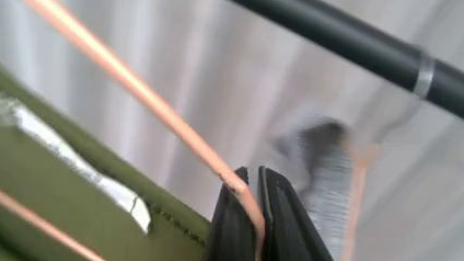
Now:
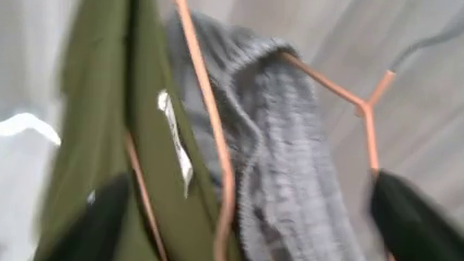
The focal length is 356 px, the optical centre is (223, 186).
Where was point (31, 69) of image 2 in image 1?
[111, 130]
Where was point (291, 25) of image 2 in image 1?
[335, 99]
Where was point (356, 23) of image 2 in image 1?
[393, 97]
